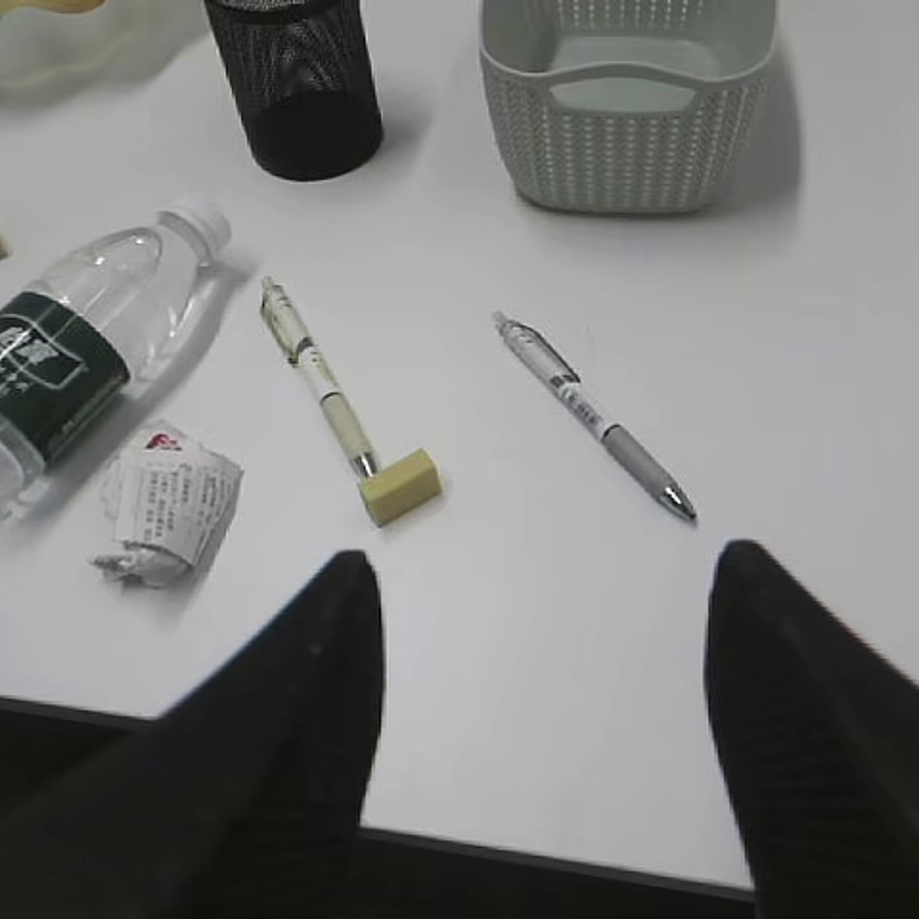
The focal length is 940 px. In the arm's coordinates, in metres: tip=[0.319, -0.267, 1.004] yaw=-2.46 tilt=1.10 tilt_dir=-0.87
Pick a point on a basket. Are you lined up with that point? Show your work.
Basket: at (628, 113)
Spot straight below the gripper: below the picture
Error right in the picture ~ 0.038 m
Error up in the picture ~ 0.331 m
Picture right, in the arm's axes = (cos(yaw), sin(yaw)) = (cos(-2.46), sin(-2.46)) = (-0.777, -0.630)
Picture up, in the arm's axes = (-sin(yaw), cos(yaw)) = (0.630, -0.777)
Move = error right * picture right + error up * picture up = 0.038 * (-0.777, -0.630) + 0.331 * (0.630, -0.777) = (0.179, -0.281) m
New position = tip + move = (0.319, -0.267) + (0.179, -0.281) = (0.498, -0.548) m
Length of the move = sqrt(0.179**2 + (-0.281)**2) = 0.333 m
Lined up (within 0.02 m)? 0.333 >= 0.02, so no
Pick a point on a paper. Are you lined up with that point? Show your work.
Paper: at (169, 504)
Spot straight below the gripper: below the picture
Error right in the picture ~ -0.153 m
Error up in the picture ~ 0.154 m
Picture right, in the arm's axes = (cos(yaw), sin(yaw)) = (cos(-2.46), sin(-2.46)) = (-0.777, -0.630)
Picture up, in the arm's axes = (-sin(yaw), cos(yaw)) = (0.630, -0.777)
Move = error right * picture right + error up * picture up = -0.153 * (-0.777, -0.630) + 0.154 * (0.630, -0.777) = (0.216, -0.023) m
New position = tip + move = (0.319, -0.267) + (0.216, -0.023) = (0.535, -0.290) m
Length of the move = sqrt(0.216**2 + (-0.023)**2) = 0.217 m
Lined up (within 0.02 m)? 0.217 >= 0.02, so no
